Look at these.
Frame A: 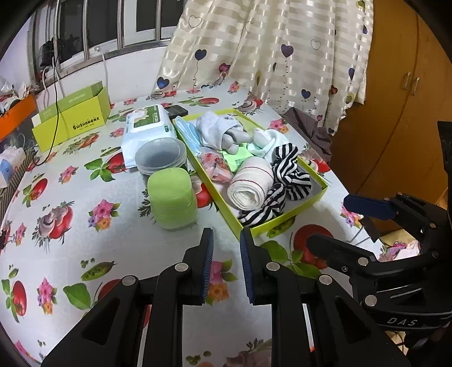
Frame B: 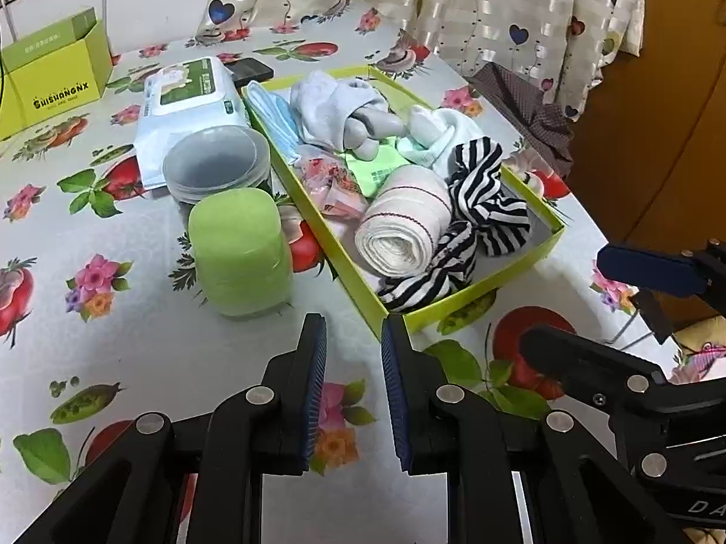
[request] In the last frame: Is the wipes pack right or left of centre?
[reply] Left
